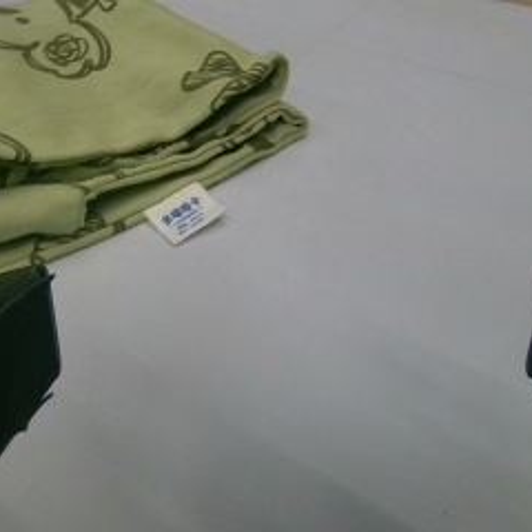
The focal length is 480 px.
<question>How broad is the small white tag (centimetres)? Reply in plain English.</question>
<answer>About 2.7 cm.</answer>
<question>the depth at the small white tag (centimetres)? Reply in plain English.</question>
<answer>It's 19.0 cm away.</answer>
